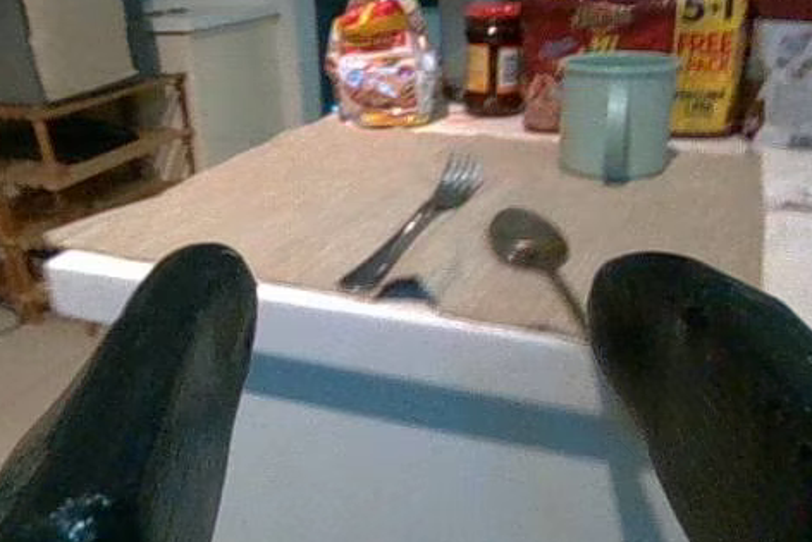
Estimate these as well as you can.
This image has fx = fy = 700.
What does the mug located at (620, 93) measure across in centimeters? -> About 7.4 cm.
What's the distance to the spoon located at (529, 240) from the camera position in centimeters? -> Depth: 39.0 cm.
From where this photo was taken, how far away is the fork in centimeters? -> The fork sits about 48.9 cm away.
